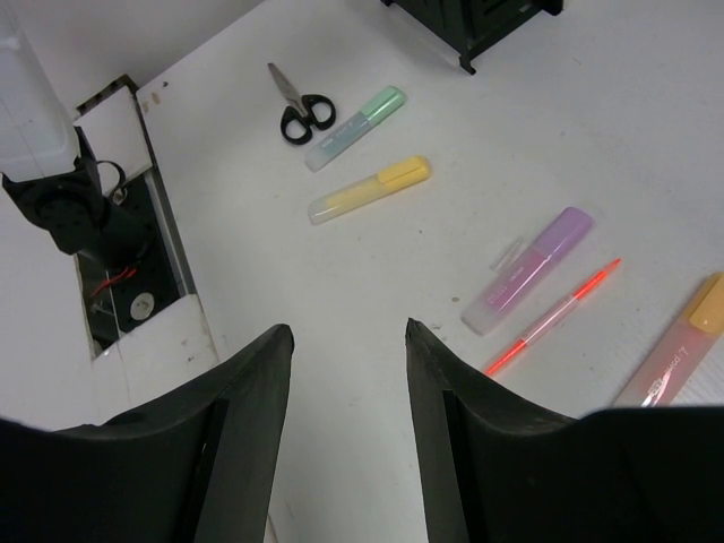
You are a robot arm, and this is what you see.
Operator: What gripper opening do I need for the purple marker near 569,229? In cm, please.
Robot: About 2.2 cm across.
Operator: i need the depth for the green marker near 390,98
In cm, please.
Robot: The depth is 44.8 cm.
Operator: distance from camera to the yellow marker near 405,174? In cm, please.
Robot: 40.1 cm or so.
